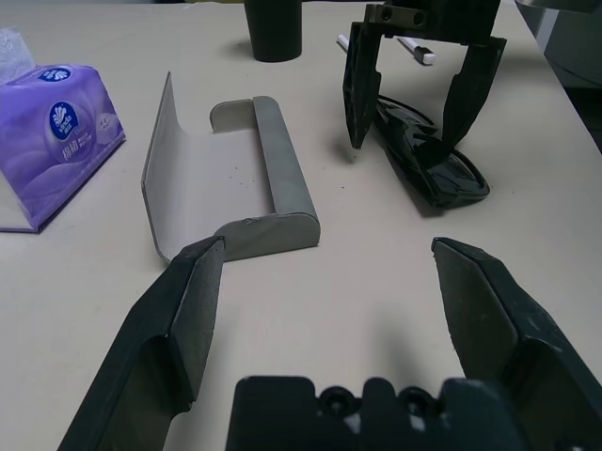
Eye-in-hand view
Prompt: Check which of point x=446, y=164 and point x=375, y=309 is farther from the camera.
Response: point x=446, y=164

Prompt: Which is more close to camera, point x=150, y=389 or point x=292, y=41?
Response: point x=150, y=389

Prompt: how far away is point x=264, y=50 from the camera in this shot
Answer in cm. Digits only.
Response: 43.7

